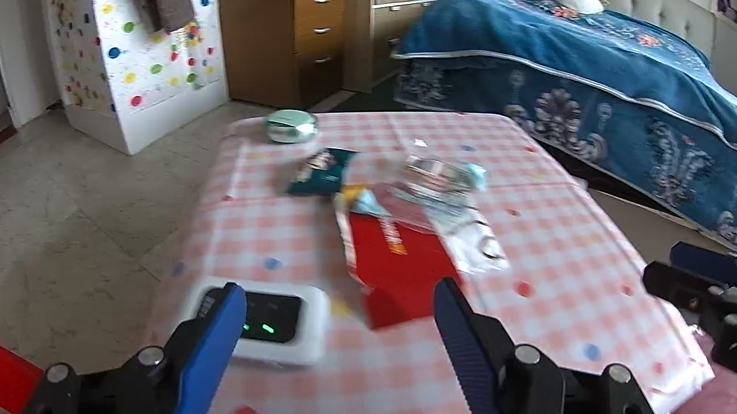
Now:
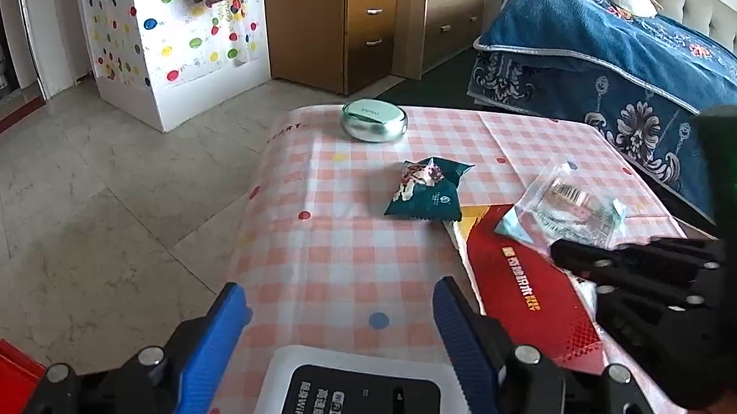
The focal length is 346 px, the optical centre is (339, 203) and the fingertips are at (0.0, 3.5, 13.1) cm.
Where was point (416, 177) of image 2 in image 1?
[311, 164]
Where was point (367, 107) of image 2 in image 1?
[283, 115]
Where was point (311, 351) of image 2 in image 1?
[216, 278]
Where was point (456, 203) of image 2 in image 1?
[341, 180]
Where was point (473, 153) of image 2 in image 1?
[372, 145]
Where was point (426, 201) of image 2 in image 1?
[318, 181]
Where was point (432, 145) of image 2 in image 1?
[339, 141]
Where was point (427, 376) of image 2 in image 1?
[297, 293]
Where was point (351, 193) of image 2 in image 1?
[264, 180]
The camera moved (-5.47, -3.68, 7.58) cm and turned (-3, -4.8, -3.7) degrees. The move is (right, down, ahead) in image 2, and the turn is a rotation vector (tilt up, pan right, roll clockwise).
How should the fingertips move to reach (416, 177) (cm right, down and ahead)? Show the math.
In image 1: (311, 164)
Lens distortion: small
Without the rotation = (311, 164) rotated by (3, 4.8, 3.7) degrees = (343, 145)
Parallax in x = 343 - 416 = -73 px
Pixels from centre = 343 - 339 = 4 px
Depth = (focal length × move right - pixels from centre × move ahead) / parallax = (346 × (-5.47) - 4 × 7.58) / (-73) = (-1892.62 - 30.32) / (-73) = -1922.94 / (-73) = 26.3 cm
Right of the camera = (x - centre x) × depth / focal length = (416 - 339) × 26.3 / 346 = 5.9 cm
Down from the camera = (y - centre y) × depth / focal length = (177 - 203) × 26.3 / 346 = -2.0 cm
Offset = (right, down, depth) - fingertips = (5.9, -2.0, 26.3) - (0.0, 3.5, 13.1) = (5.9, -5.5, 13.2) cm
Would closing now pinch that exact spot? no
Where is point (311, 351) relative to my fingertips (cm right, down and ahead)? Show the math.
In image 1: (216, 278)
Lens distortion: small
Without the rotation = (216, 278) rotated by (3, 4.8, 3.7) degrees = (245, 251)
Parallax in y = 251 - 351 = -100 px
Pixels from centre = 251 - 203 = 48 px
Depth = (focal length × move down - pixels from centre × move ahead) / parallax = (346 × (-3.68) - 48 × 7.58) / (-100) = (-1273.28 - 363.84) / (-100) = -1637.12 / (-100) = 16.4 cm
Right of the camera ≈ -1.4 cm
Down from the camera ≈ 7.5 cm
Offset = (right, down, depth) - fingertips = (-1.4, 7.5, 16.4) - (0.0, 3.5, 13.1) = (-1.4, 4.0, 3.3) cm
Would closing now pinch that exact spot? no
